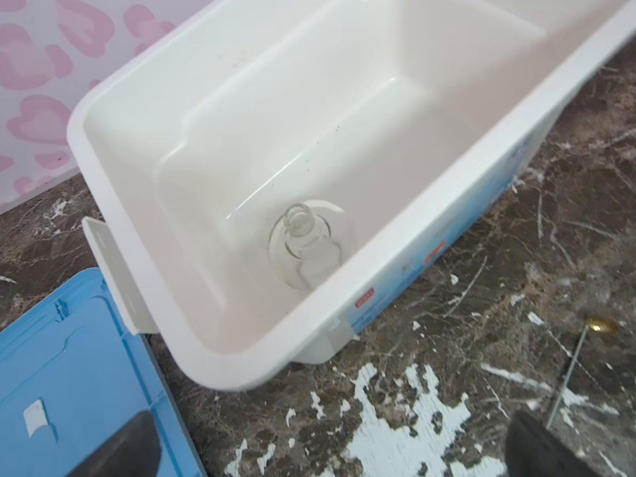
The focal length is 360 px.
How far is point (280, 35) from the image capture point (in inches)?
12.31

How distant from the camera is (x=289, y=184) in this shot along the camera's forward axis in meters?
0.40

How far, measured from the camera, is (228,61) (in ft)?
0.98

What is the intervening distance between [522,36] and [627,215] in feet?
0.57

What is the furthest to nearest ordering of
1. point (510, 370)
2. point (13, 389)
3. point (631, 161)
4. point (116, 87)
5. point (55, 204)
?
point (55, 204) > point (13, 389) > point (631, 161) > point (510, 370) > point (116, 87)

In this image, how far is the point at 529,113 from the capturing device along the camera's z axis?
0.559 feet

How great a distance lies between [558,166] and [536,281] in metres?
0.11

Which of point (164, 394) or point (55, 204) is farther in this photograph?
point (55, 204)

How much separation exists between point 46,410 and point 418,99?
0.48 meters

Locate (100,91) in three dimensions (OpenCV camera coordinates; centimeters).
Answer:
(-15.6, -9.9, 25.9)

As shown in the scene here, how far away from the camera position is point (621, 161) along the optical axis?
0.32 metres

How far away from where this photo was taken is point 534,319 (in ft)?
0.96

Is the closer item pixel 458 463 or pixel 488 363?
pixel 458 463

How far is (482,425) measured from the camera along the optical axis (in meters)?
0.27

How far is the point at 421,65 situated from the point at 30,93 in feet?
1.50

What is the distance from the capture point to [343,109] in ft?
1.34

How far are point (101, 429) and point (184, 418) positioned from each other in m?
0.08

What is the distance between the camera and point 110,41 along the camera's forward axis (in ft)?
1.39

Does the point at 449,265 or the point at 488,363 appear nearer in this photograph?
the point at 488,363

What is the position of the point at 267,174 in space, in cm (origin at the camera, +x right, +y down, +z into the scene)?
(-5.6, -6.7, 39.9)

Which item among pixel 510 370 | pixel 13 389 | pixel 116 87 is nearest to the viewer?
pixel 116 87

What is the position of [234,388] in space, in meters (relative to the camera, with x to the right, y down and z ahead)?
(-0.036, 0.060, 0.157)
